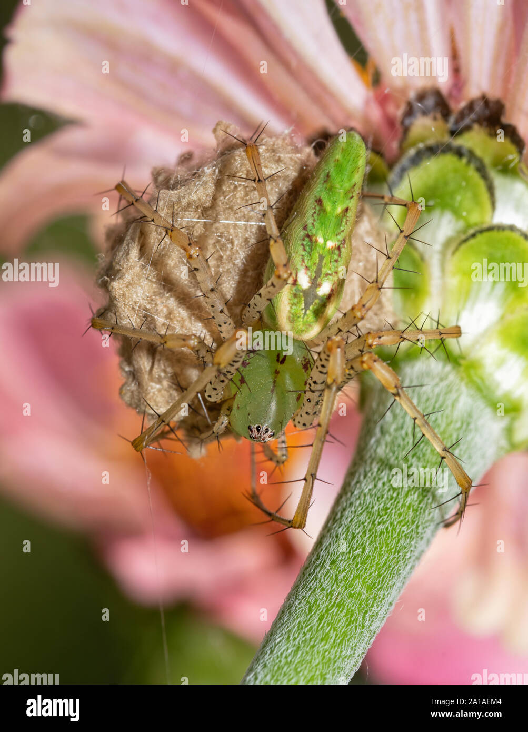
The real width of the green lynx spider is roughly 3 cm.
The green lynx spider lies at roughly 8 cm from the camera.
